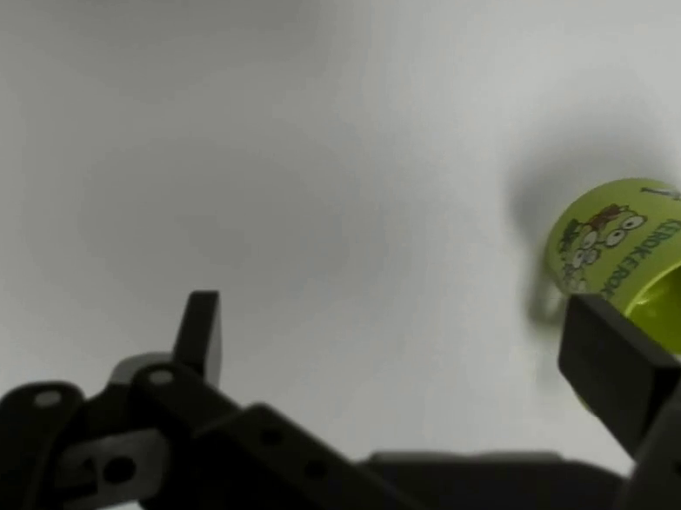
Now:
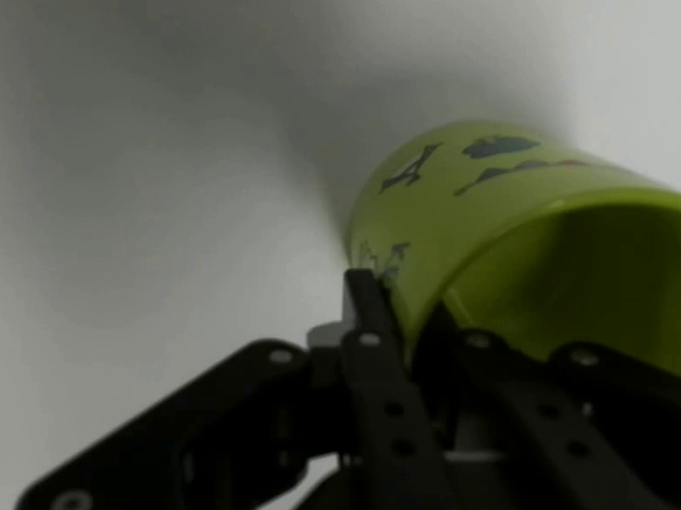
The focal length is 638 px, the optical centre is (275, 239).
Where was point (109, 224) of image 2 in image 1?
[404, 225]
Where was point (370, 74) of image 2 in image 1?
[560, 106]
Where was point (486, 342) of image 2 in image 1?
on the gripper
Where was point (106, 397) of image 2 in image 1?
[408, 330]
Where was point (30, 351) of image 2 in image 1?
[360, 310]
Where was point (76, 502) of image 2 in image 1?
on the gripper
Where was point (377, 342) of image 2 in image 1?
on the gripper
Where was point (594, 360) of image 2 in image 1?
on the gripper
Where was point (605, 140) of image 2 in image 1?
out of view
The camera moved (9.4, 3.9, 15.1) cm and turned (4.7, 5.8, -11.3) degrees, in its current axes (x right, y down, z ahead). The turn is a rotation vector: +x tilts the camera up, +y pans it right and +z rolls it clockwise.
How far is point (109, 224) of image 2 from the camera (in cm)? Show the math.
Same point in image 1: (404, 225)
Lens distortion: small
Corrected for the turn = (404, 225) rotated by (-4.7, -5.8, 11.3) degrees = (334, 296)
Disparity in x = 334 - 109 = 225 px
Pixels from centre = 334 - 275 = 59 px
Depth = (focal length × move right - pixels from centre × move ahead) / disparity = (638 × 9.4 - 59 × 15.1) / 225 = (5997.2 - 890.9) / 225 = 5106.3 / 225 = 22.7 cm
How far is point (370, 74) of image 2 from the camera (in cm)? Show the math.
Same point in image 1: (560, 106)
Lens distortion: small
Corrected for the turn = (560, 106) rotated by (-4.7, -5.8, 11.3) degrees = (498, 213)
Disparity in y = 213 - 74 = 139 px
Pixels from centre = 213 - 239 = -26 px
Depth = (focal length × move down - pixels from centre × move ahead) / disparity = (638 × 3.9 - (-26) × 15.1) / 139 = (2488.2 - (-392.6)) / 139 = 2880.8 / 139 = 20.7 cm
